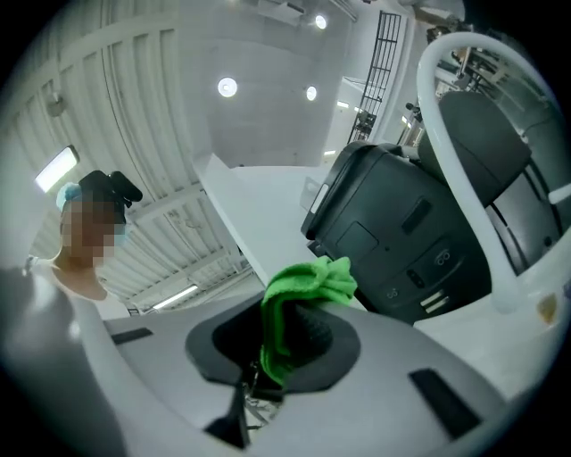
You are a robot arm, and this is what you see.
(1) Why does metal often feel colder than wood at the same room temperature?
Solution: Metal conducts heat away from your skin faster than wood does.
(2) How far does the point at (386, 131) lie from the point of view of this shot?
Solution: ~306.2 cm
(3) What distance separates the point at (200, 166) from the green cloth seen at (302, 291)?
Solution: ~134.2 cm
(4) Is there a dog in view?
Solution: No, there is no dog in view.
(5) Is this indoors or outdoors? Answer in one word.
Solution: Indoors
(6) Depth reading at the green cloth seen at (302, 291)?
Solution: ~8.4 cm
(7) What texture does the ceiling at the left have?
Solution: It has a ribbed texture, with long parallel ridges.
